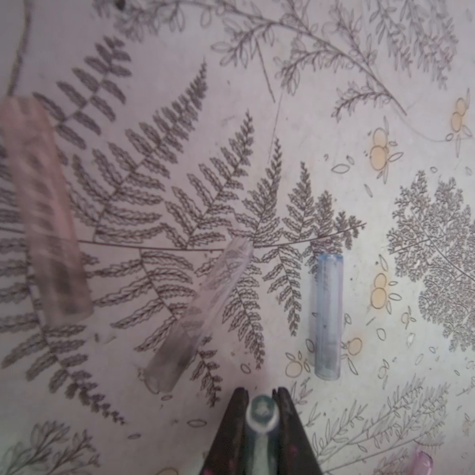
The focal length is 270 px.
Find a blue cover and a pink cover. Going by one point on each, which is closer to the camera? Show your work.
Blue cover: pixel (327, 317), depth ≈ 9.9 cm
Pink cover: pixel (42, 214), depth ≈ 6.2 cm
Compare the depths: 6.2 < 9.9
Closer to the camera: pink cover
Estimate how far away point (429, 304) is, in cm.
14.1
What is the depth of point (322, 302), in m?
0.10
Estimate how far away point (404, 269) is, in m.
0.13
